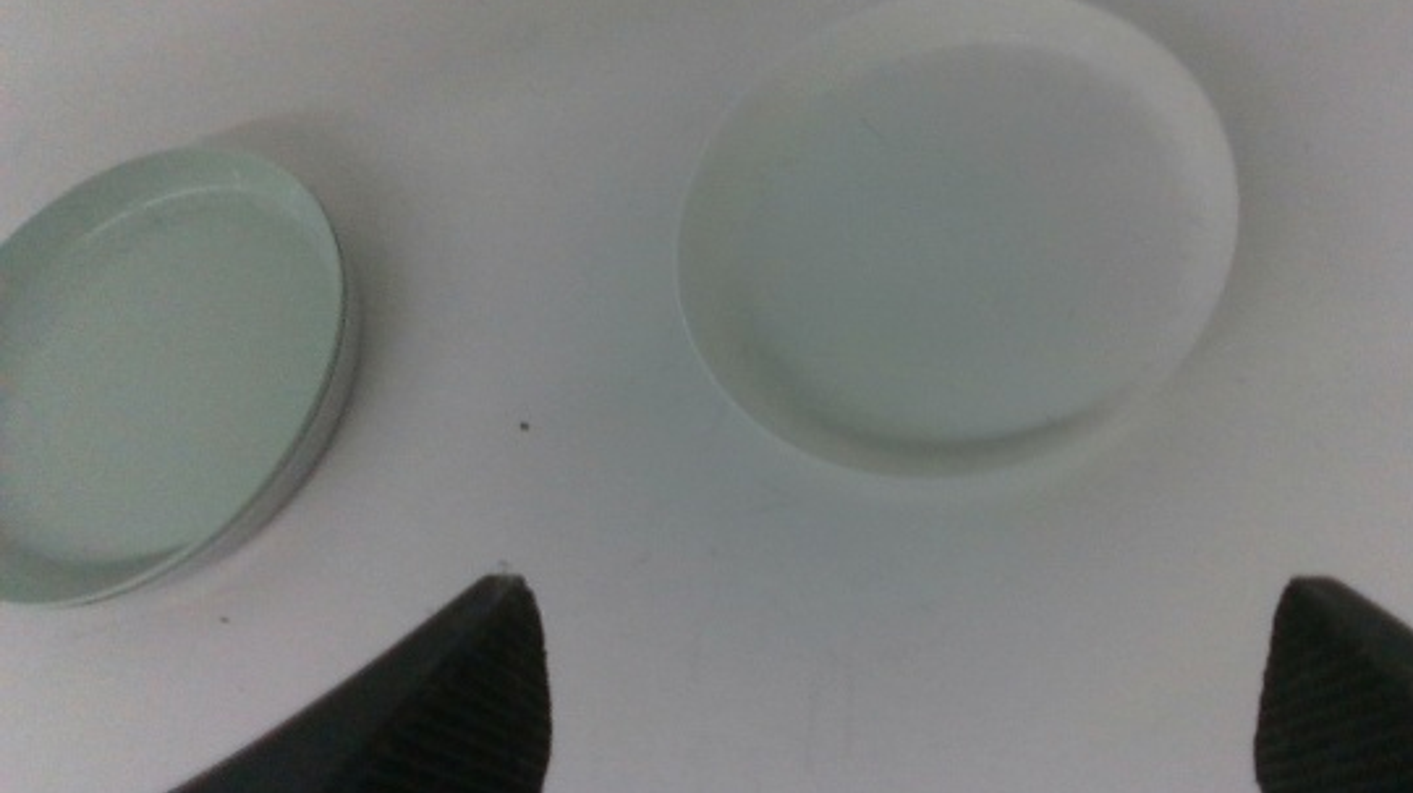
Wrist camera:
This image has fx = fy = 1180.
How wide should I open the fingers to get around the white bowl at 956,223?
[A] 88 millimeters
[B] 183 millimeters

[B] 183 millimeters

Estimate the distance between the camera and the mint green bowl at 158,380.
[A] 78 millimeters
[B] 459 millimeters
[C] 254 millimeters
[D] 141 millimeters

[B] 459 millimeters

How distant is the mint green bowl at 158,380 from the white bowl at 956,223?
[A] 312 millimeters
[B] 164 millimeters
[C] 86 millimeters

[A] 312 millimeters

